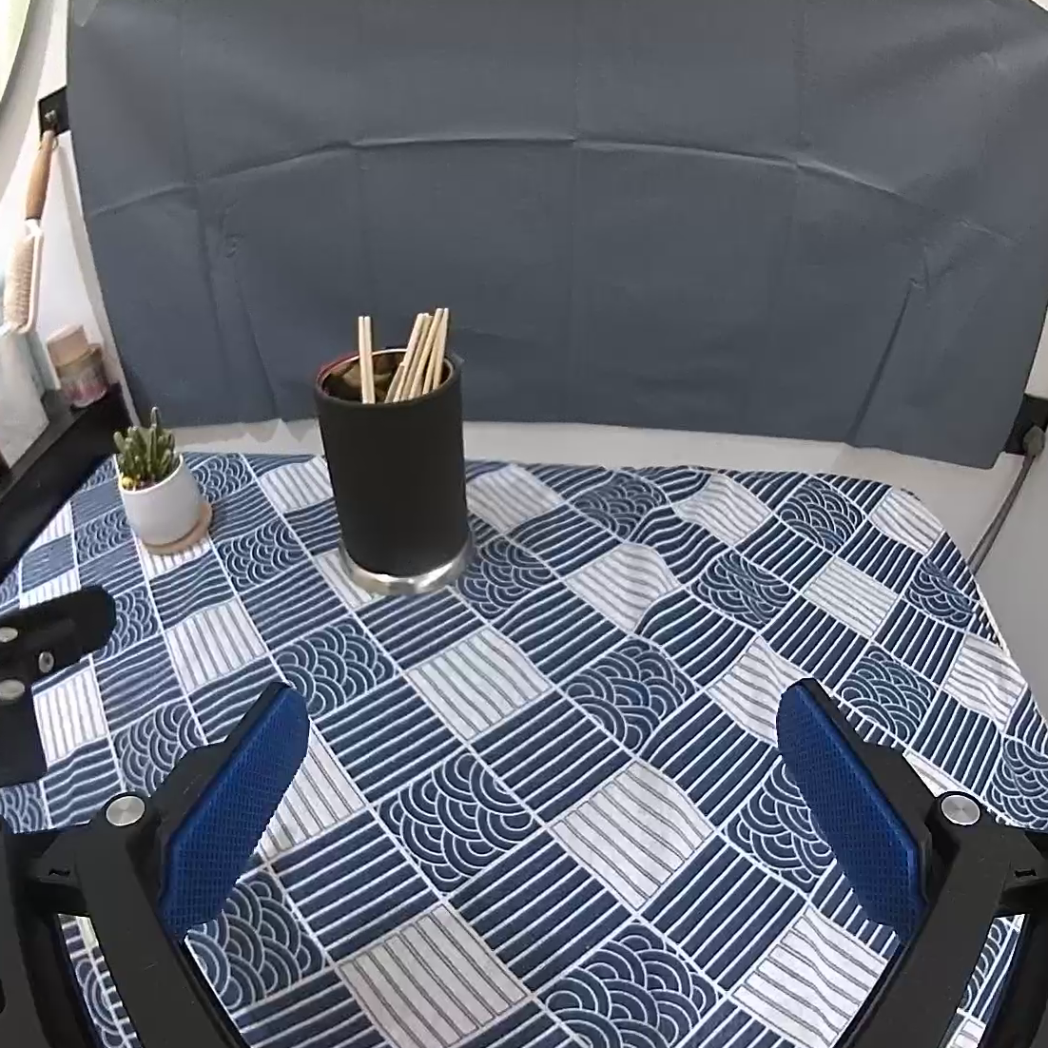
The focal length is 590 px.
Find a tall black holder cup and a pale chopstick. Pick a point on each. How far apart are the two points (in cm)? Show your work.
Tall black holder cup: pixel (391, 455), depth ≈ 38.3 cm
Pale chopstick: pixel (364, 321), depth ≈ 42.0 cm
Gap across the image ≈ 11.5 cm
Depth gap = 42.0 - 38.3 = 3.7 cm
Straight-line distance = √(gap across the image² + depth gap²) = √(11.5² + 3.7²) = 12.1 cm
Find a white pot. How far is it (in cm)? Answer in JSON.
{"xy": [164, 511], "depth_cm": 45.1}
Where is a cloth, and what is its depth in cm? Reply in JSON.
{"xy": [544, 849], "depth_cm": 29.6}
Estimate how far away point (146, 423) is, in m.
0.667
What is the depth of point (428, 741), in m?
0.352
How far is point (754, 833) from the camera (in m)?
0.301
